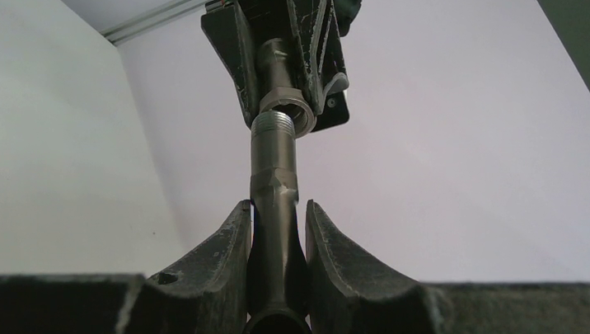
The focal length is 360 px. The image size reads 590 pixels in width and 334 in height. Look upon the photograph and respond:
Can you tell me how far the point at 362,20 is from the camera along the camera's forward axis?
0.838 meters

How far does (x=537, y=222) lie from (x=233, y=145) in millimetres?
670

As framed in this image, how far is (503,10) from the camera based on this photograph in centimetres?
82.3

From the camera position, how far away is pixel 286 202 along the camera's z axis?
0.443 ft

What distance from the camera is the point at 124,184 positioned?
24.46 inches

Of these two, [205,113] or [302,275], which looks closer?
[302,275]

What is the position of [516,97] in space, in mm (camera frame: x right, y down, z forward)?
(487, -153, 792)

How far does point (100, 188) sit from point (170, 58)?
427 millimetres

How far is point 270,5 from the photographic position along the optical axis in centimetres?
20.4

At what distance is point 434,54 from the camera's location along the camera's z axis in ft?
2.678

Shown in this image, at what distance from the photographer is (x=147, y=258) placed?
1.980ft

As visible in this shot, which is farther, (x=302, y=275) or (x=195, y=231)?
(x=195, y=231)

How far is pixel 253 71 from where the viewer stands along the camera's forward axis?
183 mm

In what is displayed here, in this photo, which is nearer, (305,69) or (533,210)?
(305,69)

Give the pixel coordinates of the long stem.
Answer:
(273, 162)

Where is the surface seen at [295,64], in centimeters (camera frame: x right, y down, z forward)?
(0.0, -5.2, 18.3)

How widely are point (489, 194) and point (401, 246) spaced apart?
0.719 feet

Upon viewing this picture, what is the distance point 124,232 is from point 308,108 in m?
0.508
